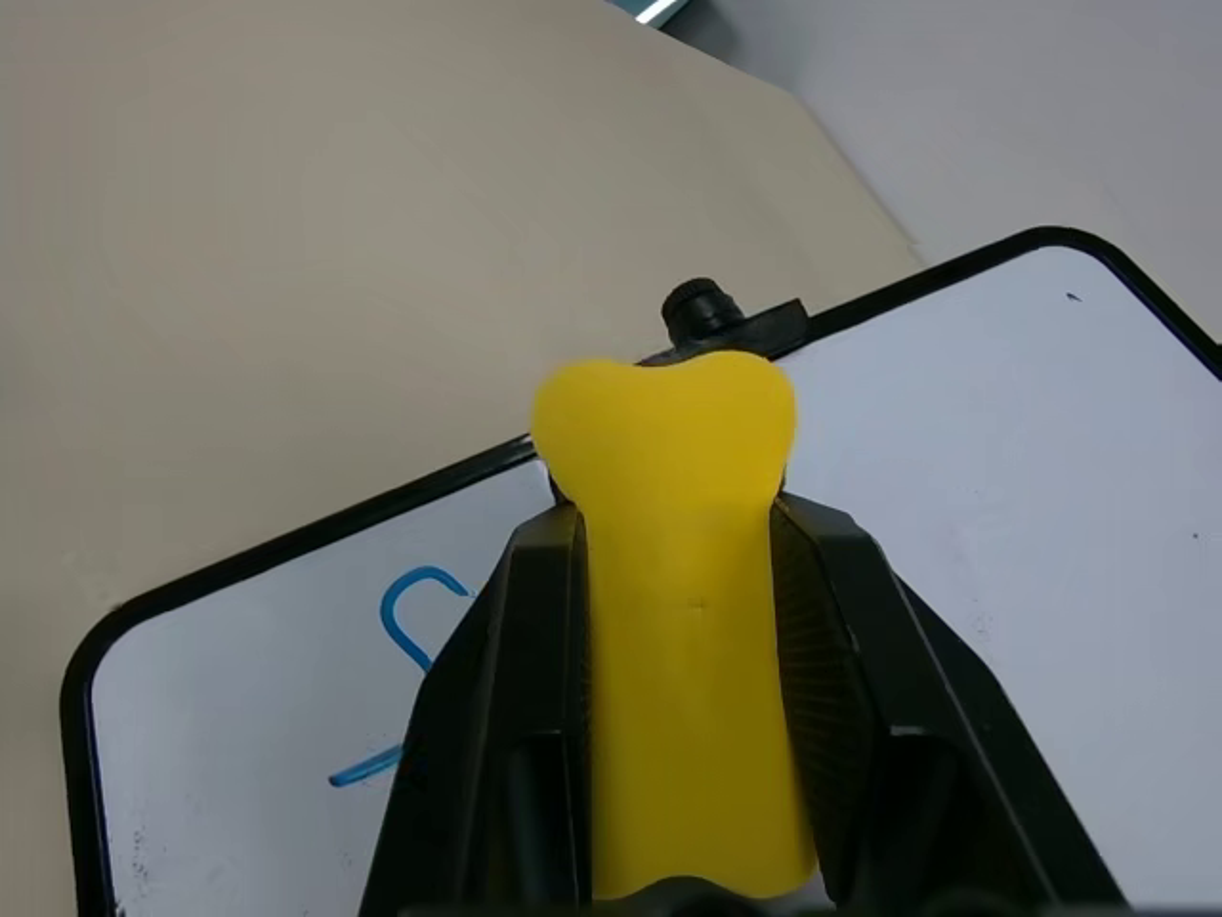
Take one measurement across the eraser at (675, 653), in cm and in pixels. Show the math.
Physical span ≈ 6.1 cm
Edge pixels: (661, 365), (687, 874)
Span in the image = √((687 − 661)² + (874 − 365)²) = 510 px
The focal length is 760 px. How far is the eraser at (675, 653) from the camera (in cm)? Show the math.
Depth = focal length × physical span / span in the image = 760 × 6.1 / 510 = 9.1 cm
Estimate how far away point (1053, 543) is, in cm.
11.6
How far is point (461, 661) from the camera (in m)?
0.070
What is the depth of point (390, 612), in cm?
11.3
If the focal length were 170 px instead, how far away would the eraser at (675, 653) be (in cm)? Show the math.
Depth = focal length × physical span / span in the image = 170 × 6.1 / 510 = 2.0 cm
